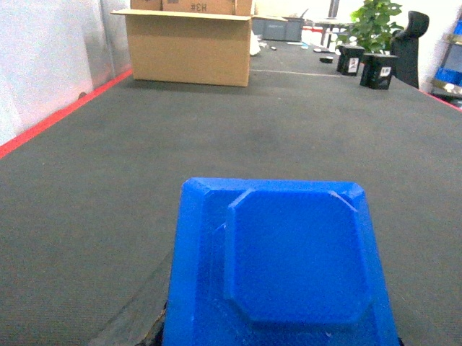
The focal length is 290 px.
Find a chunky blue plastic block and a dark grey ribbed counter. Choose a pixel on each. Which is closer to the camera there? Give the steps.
Chunky blue plastic block: pixel (289, 267), depth ~ 6.3 cm
Dark grey ribbed counter: pixel (217, 122), depth ~ 80.6 cm
Depths: 6.3 < 80.6
Closer to the camera: chunky blue plastic block
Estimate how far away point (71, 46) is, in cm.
88.9
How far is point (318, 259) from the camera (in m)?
0.06
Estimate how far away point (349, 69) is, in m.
1.50
